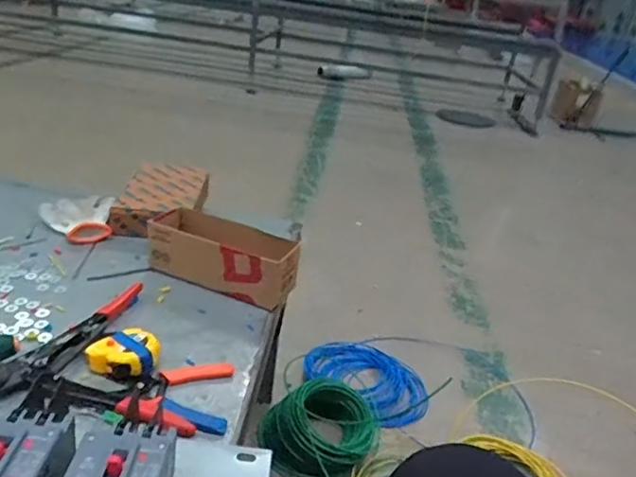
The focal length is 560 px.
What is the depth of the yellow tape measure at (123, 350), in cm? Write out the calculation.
Edge pixels: (87, 364), (161, 345)
Actual size ~ 9.3 cm
Apparent size = sqrt((161 - 87)**2 + (364 - 345)**2) = 76 px
Depth = focal length * actual size / apparent size = 560 * 9.3 / 76 = 68.5 cm
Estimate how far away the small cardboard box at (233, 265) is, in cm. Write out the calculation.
Edge pixels: (147, 233), (296, 278)
Actual size ~ 24.1 cm
Apparent size = sqrt((296 - 147)**2 + (278 - 233)**2) = 156 px
Depth = focal length * actual size / apparent size = 560 * 24.1 / 156 = 86.5 cm
